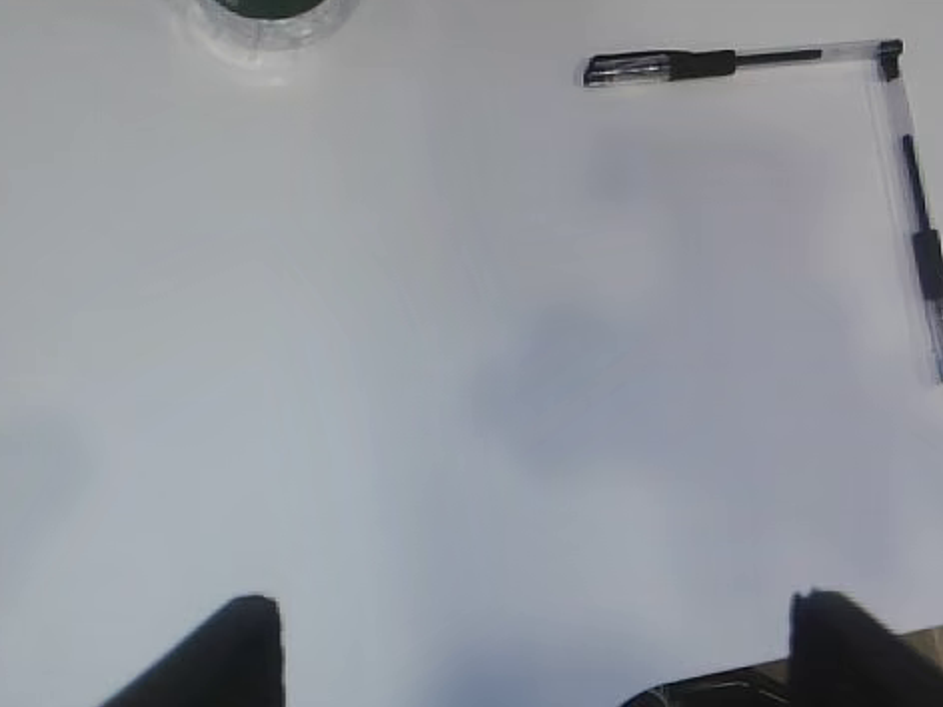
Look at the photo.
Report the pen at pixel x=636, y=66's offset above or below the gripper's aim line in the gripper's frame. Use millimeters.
up: 57mm
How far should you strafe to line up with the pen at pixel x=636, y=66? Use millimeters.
right: 44mm
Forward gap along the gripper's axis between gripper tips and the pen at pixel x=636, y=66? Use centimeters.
33.5cm
